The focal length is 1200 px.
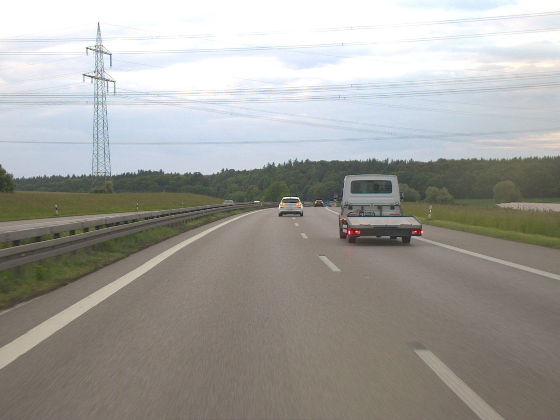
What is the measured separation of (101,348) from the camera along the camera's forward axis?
39.0 ft

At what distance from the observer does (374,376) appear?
10.2m

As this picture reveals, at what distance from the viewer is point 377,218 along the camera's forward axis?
36.0 meters

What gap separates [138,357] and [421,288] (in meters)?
9.22

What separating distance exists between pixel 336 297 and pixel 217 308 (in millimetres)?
2426

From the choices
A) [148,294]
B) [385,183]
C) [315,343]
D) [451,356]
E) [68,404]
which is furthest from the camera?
[385,183]

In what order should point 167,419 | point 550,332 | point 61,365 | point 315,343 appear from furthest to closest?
point 550,332, point 315,343, point 61,365, point 167,419

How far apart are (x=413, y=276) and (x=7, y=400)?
1450 cm

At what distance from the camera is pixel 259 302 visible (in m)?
17.0

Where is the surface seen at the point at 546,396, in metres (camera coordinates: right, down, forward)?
(2.04, 1.42, 9.26)

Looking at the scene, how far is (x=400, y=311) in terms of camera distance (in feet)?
51.8

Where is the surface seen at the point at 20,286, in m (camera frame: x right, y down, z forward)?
(-4.09, 1.20, 18.86)

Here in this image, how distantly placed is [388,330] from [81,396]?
527cm

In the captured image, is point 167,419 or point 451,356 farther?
point 451,356

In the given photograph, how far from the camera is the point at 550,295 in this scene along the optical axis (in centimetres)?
1849

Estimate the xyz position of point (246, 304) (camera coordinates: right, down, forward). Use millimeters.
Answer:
(-462, 1308, 16678)

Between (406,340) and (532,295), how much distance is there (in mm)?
6236

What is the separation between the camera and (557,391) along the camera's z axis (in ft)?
31.1

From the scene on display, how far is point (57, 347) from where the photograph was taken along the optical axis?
39.0 ft

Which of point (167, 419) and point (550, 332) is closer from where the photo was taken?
point (167, 419)

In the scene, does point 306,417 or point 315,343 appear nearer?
point 306,417

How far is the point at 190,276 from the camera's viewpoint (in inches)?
873

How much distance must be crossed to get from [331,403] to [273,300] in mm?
8637
